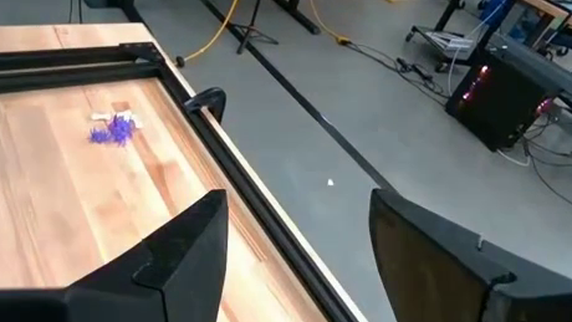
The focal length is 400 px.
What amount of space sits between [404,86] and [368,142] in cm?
89.5

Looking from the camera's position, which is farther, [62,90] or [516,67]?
[516,67]

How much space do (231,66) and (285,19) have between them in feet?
3.32

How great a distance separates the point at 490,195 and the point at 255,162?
1.35 meters

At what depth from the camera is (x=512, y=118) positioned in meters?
2.55

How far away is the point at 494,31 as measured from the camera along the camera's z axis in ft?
9.53

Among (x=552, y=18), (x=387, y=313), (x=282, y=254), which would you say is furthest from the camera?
(x=552, y=18)

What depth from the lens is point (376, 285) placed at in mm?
1601

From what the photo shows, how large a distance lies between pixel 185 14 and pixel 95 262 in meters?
2.62

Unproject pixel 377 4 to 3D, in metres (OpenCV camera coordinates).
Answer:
(0.965, -1.661, 4.208)

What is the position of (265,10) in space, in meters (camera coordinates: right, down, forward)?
(-0.167, -1.219, 3.183)

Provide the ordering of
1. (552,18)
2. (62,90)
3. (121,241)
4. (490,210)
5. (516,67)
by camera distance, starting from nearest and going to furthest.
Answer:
1. (121,241)
2. (62,90)
3. (490,210)
4. (516,67)
5. (552,18)

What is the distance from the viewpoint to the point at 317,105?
94.48 inches

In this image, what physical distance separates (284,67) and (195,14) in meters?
0.78

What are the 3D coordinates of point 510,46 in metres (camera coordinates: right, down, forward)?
(1.403, -0.719, 2.532)

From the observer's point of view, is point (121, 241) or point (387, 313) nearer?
point (121, 241)

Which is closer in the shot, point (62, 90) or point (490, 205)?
point (62, 90)

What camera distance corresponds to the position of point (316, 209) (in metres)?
1.78

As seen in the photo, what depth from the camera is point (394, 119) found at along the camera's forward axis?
8.409 ft

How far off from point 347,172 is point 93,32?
1.51 m

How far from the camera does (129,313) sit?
0.152 ft

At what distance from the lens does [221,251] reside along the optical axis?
0.09m

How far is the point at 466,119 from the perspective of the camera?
278.3cm
